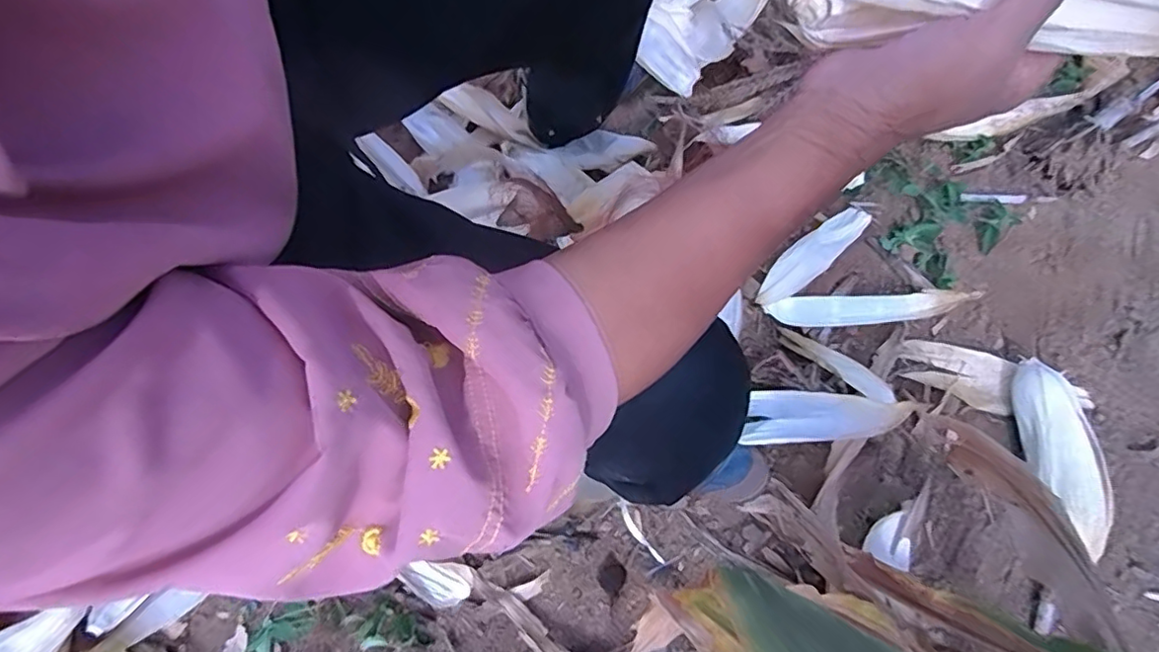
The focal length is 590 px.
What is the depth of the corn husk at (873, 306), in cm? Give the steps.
Endpoints: (763, 308), (981, 297)
Real size ≈ 27.7 cm
Size in pixels = √((981 − 763)² + (308 − 297)²) = 218 px
Depth = focal length × real size / size in pixels = 590 × 27.7 / 218 = 75.0 cm
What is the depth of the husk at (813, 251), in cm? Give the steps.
Endpoints: (755, 301), (867, 212)
Real size ≈ 19.1 cm
Size in pixels = √((867 − 755)² + (301 − 212)²) = 143 px
Depth = focal length × real size / size in pixels = 590 × 19.1 / 143 = 78.8 cm
